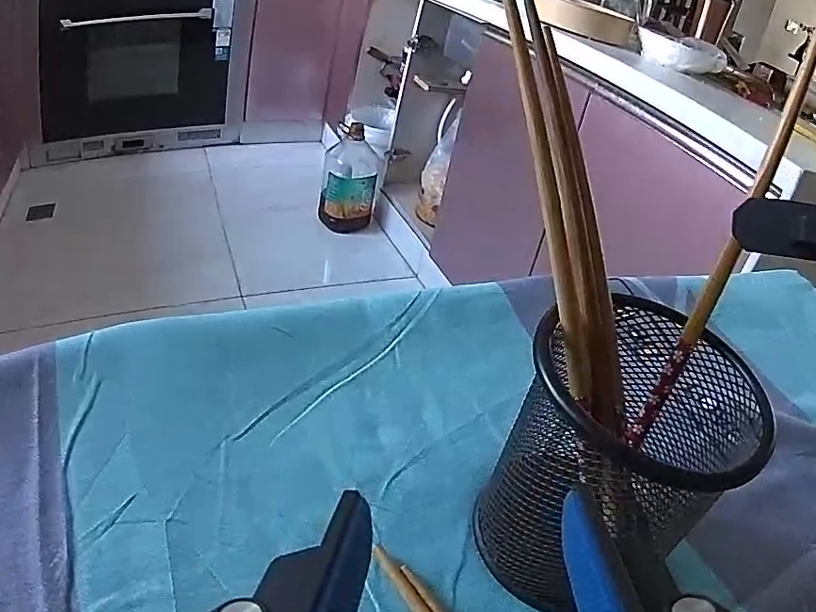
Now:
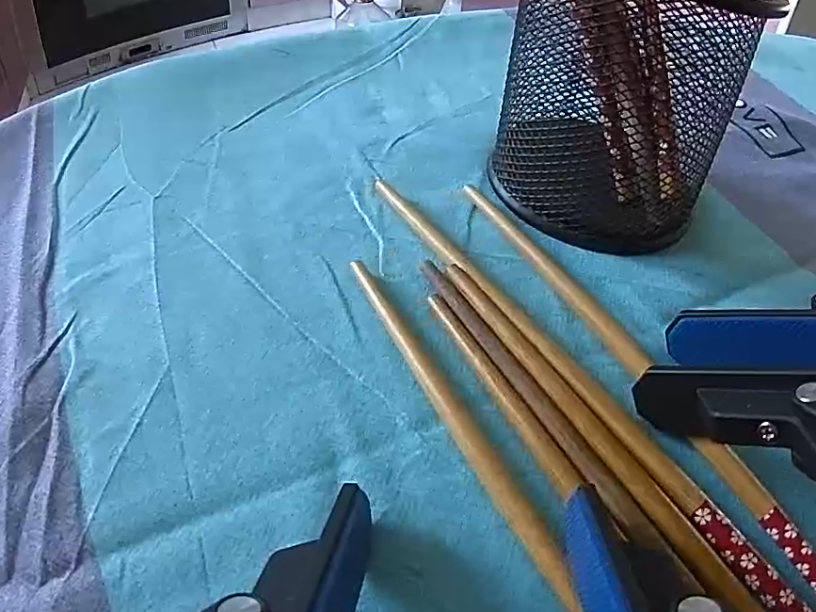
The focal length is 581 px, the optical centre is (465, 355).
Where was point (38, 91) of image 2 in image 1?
[29, 168]
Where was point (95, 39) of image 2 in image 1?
[92, 124]
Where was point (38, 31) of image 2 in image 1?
[39, 105]
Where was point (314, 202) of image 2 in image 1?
hidden
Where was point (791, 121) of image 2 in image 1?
hidden
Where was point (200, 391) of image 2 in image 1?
out of view
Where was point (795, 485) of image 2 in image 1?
out of view
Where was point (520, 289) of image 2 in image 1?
out of view
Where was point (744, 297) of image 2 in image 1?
out of view
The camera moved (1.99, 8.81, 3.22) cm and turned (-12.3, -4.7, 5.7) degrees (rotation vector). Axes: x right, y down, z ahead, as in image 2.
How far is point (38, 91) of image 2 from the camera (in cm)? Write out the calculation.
Same point in image 1: (29, 168)
Lens distortion: too large to triangulate
Estimated depth ~ 164.4 cm
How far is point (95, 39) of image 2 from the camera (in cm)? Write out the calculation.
Same point in image 1: (92, 124)
Lens distortion: too large to triangulate
Estimated depth ~ 165.2 cm
